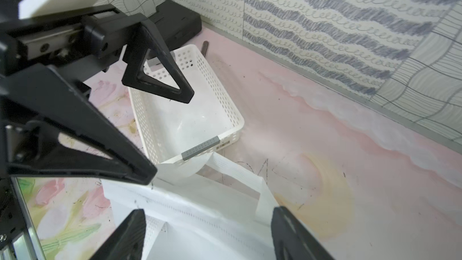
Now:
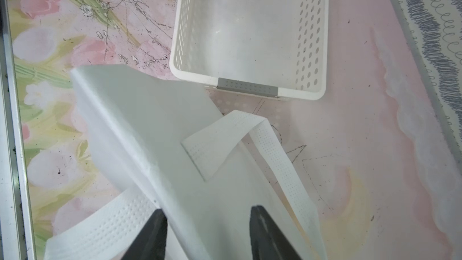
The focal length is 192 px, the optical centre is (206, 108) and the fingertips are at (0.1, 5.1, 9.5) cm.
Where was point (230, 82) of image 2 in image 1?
[189, 151]
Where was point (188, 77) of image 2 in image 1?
[162, 164]
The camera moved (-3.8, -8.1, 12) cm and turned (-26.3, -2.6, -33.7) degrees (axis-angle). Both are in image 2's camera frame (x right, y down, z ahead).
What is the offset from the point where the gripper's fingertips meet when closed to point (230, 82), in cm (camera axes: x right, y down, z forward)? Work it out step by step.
In image 1: (189, 151)
Lens distortion: small, but non-square pixels can throw off triangulation
Estimated depth: about 25.0 cm
Right of the camera: about 3.1 cm
Down from the camera: about -3.1 cm
From the fingertips = (right, down, depth) - fingertips = (3.1, -3.1, 25.0) - (0.1, 5.1, 9.5) = (3.0, -8.2, 15.5) cm
Between the fingers? no
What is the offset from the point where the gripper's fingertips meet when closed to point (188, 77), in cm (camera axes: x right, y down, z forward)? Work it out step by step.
In image 1: (162, 164)
Lens distortion: small, but non-square pixels can throw off triangulation
Estimated depth: about 24.5 cm
Right of the camera: about -2.3 cm
Down from the camera: about -3.7 cm
From the fingertips = (right, down, depth) - fingertips = (-2.3, -3.7, 24.5) - (0.1, 5.1, 9.5) = (-2.4, -8.8, 15.0) cm
Between the fingers? no
